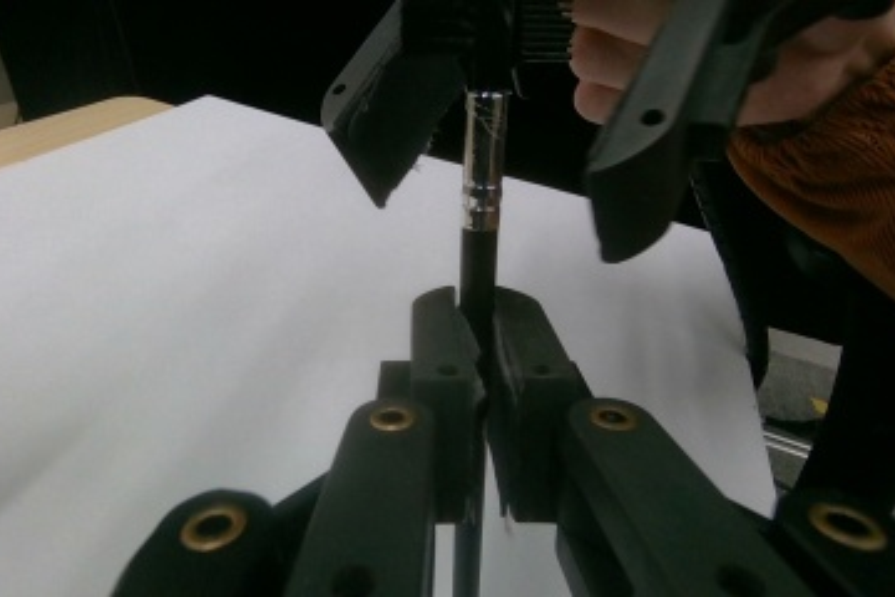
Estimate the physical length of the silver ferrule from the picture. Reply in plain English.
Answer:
End to end, the silver ferrule spans about 2.2 centimeters.
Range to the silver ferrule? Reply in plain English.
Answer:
The depth of the silver ferrule is 8.6 centimeters.
